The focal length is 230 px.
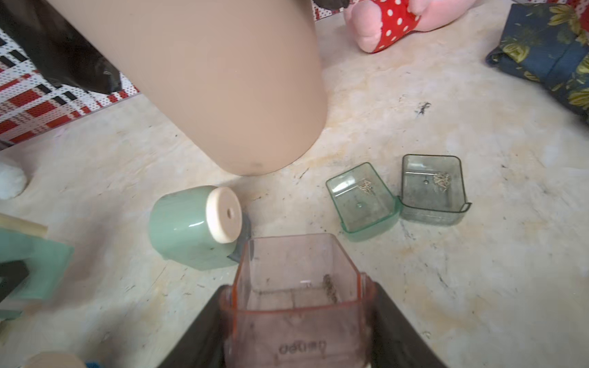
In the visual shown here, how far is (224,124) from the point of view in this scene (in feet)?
0.747

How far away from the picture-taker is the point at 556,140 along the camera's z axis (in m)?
0.224

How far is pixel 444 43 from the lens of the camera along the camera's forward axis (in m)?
0.334

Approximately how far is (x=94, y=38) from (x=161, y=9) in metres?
0.068

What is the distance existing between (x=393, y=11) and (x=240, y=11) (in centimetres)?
25.5

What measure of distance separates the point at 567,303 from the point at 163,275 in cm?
36.9

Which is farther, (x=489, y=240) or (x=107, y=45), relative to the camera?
(x=489, y=240)

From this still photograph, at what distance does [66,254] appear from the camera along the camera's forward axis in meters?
0.255

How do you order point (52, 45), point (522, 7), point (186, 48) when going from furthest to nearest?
point (522, 7) > point (52, 45) > point (186, 48)

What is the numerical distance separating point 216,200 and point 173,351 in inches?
5.70

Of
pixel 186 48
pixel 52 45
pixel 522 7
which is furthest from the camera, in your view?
pixel 522 7

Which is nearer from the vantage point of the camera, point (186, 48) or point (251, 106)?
point (186, 48)

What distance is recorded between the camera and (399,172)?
0.256 meters

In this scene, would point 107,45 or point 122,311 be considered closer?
point 107,45

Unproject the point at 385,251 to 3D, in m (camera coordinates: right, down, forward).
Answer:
(0.087, 0.059, 0.222)

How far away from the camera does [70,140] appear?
1.684ft

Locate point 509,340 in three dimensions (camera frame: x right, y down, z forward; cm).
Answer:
(15.5, 10.5, 17.0)

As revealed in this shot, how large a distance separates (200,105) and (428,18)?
343 mm

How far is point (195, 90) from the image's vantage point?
0.630 ft

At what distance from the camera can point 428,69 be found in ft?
1.042

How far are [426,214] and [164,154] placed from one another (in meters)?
0.393

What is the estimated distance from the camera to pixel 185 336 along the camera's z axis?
0.072m

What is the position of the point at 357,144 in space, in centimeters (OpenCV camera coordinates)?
(8.1, -4.7, 29.1)
